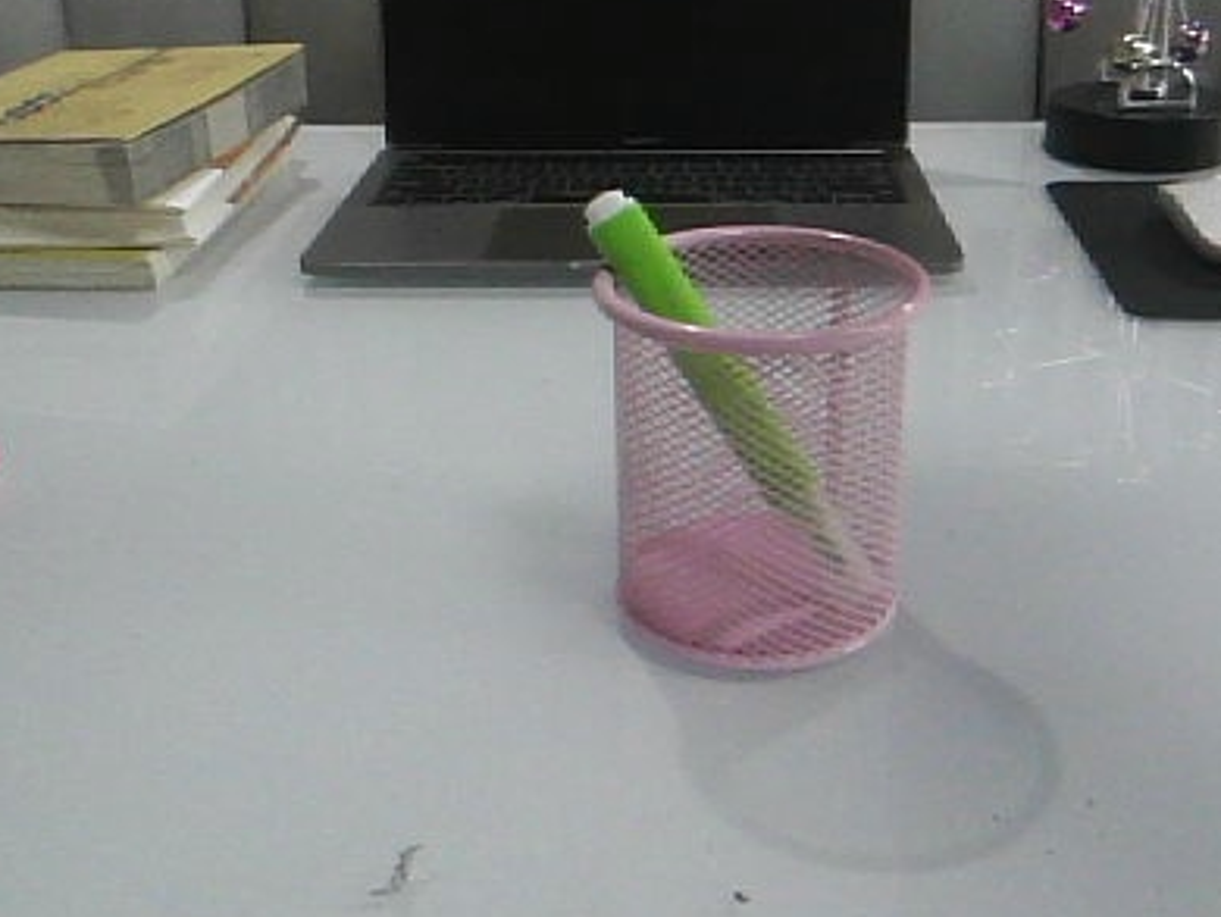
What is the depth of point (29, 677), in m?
0.414
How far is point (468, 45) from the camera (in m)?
0.877
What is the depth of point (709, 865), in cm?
34.7
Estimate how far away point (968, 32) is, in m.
1.123
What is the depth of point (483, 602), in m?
0.449
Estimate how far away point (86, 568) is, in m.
0.468
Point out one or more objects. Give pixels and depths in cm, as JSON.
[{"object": "middle cream book", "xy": [176, 211], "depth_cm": 69.7}, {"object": "dark grey laptop", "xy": [612, 4], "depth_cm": 87.1}]
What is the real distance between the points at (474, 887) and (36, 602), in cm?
18.8
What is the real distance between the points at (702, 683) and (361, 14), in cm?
94.2
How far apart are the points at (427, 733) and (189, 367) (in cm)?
27.4
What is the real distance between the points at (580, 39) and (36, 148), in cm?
31.4
